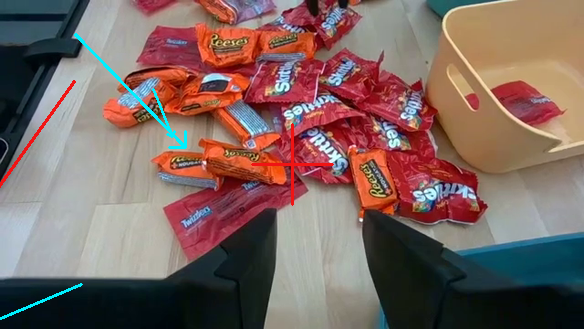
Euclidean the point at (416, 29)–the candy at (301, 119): 22cm.
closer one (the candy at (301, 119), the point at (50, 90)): The candy at (301, 119).
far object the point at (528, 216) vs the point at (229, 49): The point at (229, 49).
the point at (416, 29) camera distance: 37cm.
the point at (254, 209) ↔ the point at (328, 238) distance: 7cm.
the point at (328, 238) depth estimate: 24cm.
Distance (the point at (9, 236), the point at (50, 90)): 16cm.
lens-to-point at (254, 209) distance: 25cm.
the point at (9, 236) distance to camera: 24cm.
